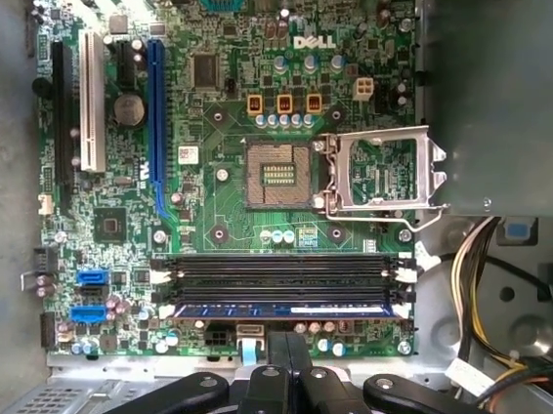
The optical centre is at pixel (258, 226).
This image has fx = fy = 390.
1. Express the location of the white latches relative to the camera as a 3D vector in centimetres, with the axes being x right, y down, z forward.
8.7, 3.0, 23.0
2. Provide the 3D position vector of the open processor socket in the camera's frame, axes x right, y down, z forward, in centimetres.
1.2, -3.3, 24.6
